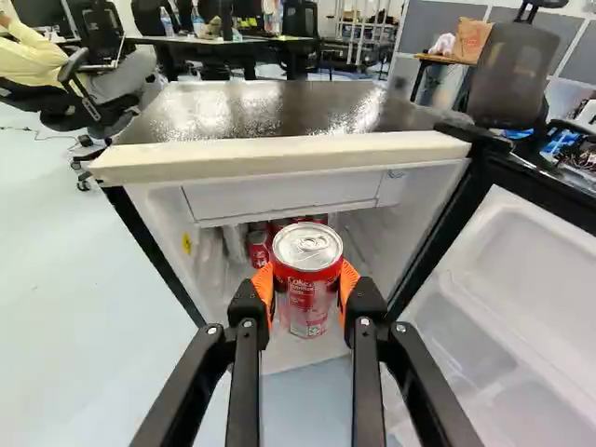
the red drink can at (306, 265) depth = 16.6 cm
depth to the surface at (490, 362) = 29.6 cm
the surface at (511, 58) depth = 103.4 cm
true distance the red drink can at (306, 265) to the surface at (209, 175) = 14.8 cm
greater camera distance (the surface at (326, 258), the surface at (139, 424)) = The surface at (139, 424)
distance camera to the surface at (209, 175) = 23.2 cm
